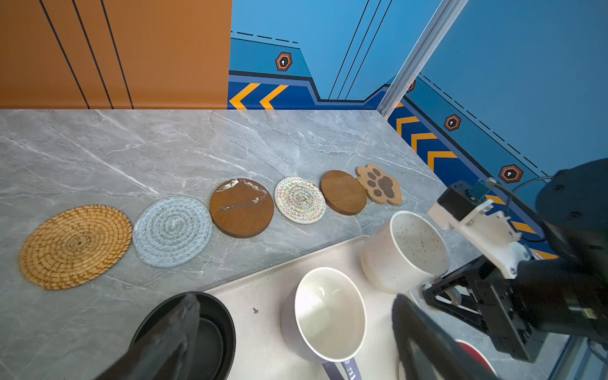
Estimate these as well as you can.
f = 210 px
Question: The glossy black mug at [214, 331] — depth? Reply in plain English.
Answer: Estimated at 26.0 centimeters.

Question: The lavender mug at [323, 315] — depth? Reply in plain English.
Answer: Estimated at 30.8 centimeters.

Question: The flat cream-white rectangular tray at [263, 296] — depth? Reply in plain English.
Answer: Estimated at 30.4 centimeters.

Question: Vertically, in the gripper's view, how far is the lavender mug at [323, 315] from the jaws' center line? Reply in plain English.
Answer: The lavender mug at [323, 315] is 20.7 centimeters down.

Question: Does the lavender mug at [323, 315] appear on the left or right relative to the tool tip? Reply in plain English.
Answer: The lavender mug at [323, 315]? right.

